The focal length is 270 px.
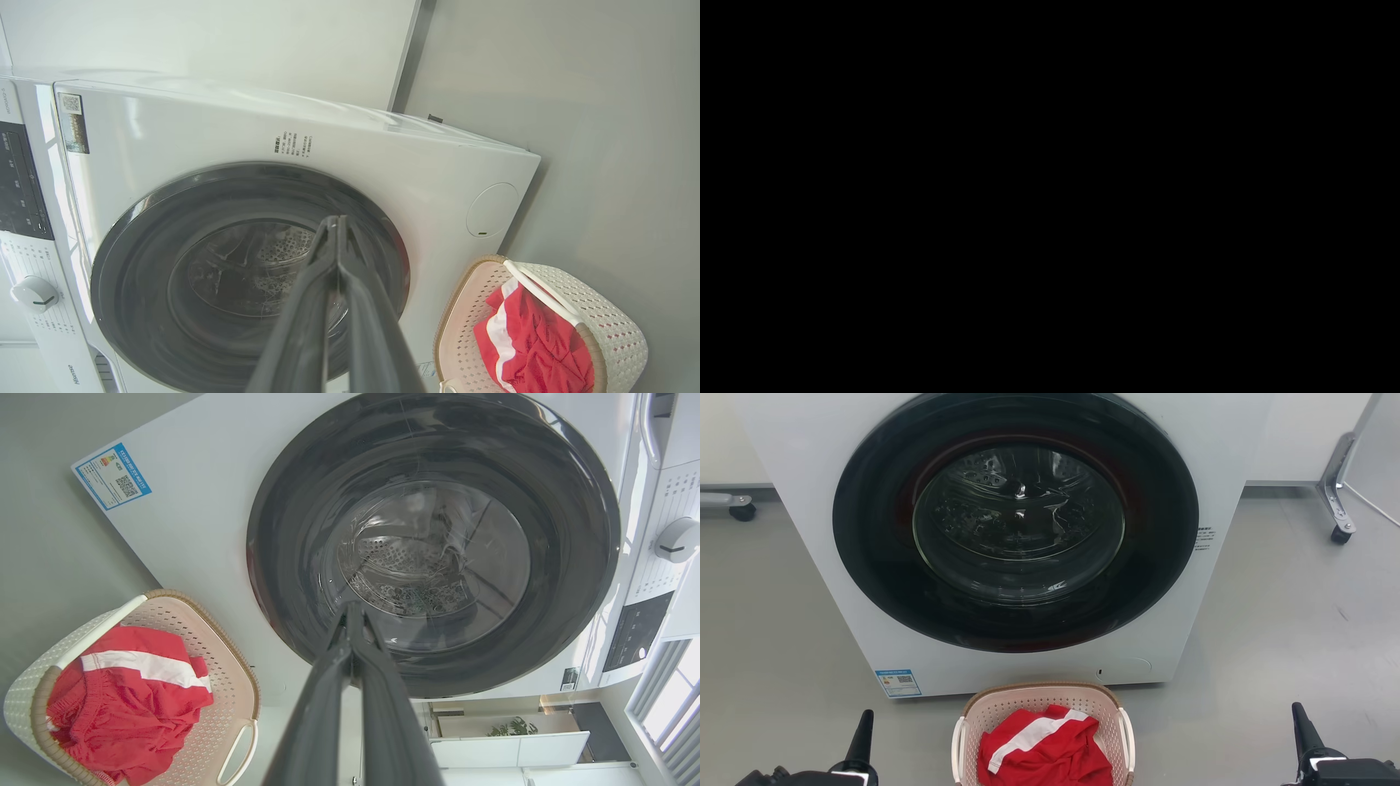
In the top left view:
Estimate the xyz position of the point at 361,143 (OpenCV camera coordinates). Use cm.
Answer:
(1.6, -10.5, 38.0)

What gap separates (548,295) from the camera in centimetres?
32.4

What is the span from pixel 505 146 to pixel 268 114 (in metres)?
0.40

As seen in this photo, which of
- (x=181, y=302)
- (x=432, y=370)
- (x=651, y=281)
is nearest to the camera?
(x=651, y=281)

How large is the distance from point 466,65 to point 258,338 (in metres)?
0.84

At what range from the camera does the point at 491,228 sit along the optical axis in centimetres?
50.7

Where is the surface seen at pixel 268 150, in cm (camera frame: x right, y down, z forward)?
(-10.7, -8.9, 35.3)

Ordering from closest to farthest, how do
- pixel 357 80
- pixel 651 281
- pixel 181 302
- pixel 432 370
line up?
pixel 651 281
pixel 181 302
pixel 432 370
pixel 357 80

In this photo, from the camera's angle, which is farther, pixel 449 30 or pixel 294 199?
pixel 449 30

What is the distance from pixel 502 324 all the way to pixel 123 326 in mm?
594

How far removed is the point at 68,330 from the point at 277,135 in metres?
0.48

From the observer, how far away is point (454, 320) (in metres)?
0.51

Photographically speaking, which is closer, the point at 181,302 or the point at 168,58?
the point at 181,302

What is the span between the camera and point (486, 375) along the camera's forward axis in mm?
515

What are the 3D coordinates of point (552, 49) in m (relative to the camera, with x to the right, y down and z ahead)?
(0.376, -0.314, 0.486)

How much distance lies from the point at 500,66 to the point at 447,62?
0.756 feet

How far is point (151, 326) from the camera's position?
41.6 centimetres

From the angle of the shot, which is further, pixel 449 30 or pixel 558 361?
pixel 449 30

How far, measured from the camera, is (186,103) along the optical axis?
1.012 feet

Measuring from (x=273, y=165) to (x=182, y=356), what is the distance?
1.255 feet

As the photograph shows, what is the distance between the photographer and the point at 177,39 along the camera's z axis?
0.73m

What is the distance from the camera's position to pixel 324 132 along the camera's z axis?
362 mm

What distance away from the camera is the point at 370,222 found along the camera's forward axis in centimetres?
41.4
